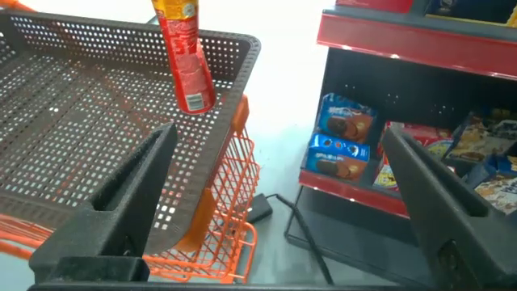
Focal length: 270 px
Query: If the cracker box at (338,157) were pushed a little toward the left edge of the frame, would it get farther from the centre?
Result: no
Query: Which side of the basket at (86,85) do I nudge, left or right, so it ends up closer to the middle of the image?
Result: left
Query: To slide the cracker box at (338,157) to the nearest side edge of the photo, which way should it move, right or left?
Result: right
